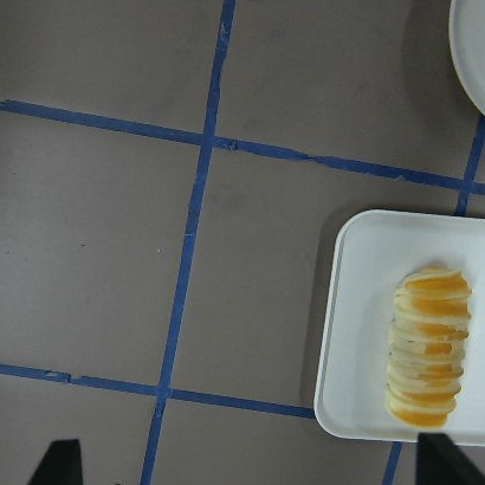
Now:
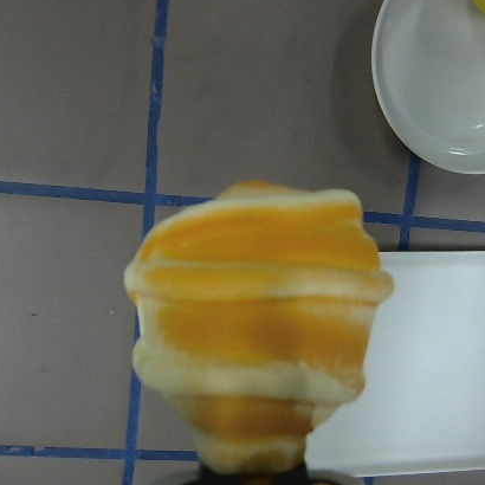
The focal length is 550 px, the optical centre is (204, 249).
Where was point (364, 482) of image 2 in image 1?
[393, 448]
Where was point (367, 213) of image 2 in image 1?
[425, 175]
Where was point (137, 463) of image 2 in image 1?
[169, 401]
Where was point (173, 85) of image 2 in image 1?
[241, 26]
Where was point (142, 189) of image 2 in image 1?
[200, 130]
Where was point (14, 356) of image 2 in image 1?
[61, 284]
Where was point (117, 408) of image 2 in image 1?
[155, 346]
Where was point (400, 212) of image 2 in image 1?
[460, 176]
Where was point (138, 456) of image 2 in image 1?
[170, 394]
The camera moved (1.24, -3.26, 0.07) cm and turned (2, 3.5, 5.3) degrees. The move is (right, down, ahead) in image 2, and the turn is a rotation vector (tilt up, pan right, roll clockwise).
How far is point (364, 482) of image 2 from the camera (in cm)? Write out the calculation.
In image 1: (393, 448)
Lens distortion: small
With the camera's turn undone = (393, 448) rotated by (-2, -3.5, -5.3) degrees = (376, 449)
Parallax in y = 449 − 482 = -33 px
Pixels from centre = 449 − 249 = 200 px
Depth = (focal length × move down − pixels from centre × move ahead) / parallax = (550 × (-3.26) − 200 × 0.07) / (-33) = (-1793 − 14) / (-33) = -1807 / (-33) = 54.8 cm
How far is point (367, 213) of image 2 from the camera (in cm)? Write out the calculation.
In image 1: (425, 175)
Lens distortion: small
With the camera's turn undone = (425, 175) rotated by (-2, -3.5, -5.3) degrees = (379, 178)
Parallax in y = 178 − 213 = -35 px
Pixels from centre = 178 − 249 = -71 px
Depth = (focal length × move down − pixels from centre × move ahead) / parallax = (550 × (-3.26) − (-71) × 0.07) / (-35) = (-1793 − (-4.97)) / (-35) = -1788.03 / (-35) = 51.1 cm
